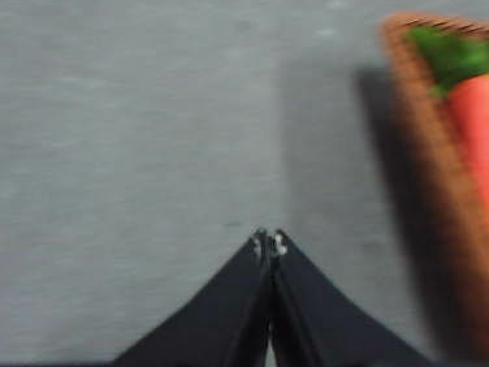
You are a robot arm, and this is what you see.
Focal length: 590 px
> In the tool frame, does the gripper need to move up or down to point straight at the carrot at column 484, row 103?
down
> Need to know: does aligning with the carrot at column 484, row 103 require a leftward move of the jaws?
no
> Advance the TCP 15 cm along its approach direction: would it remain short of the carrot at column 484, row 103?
yes
